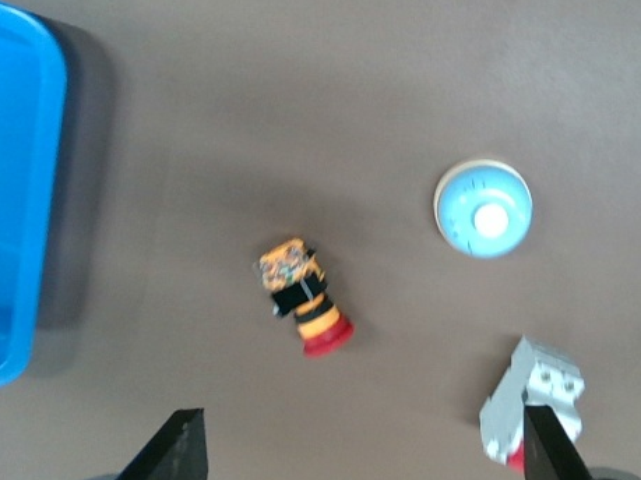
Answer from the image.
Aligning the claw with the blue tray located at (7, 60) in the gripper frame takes 24cm to the left and 14cm up.
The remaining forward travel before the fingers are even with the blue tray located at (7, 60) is 20cm.
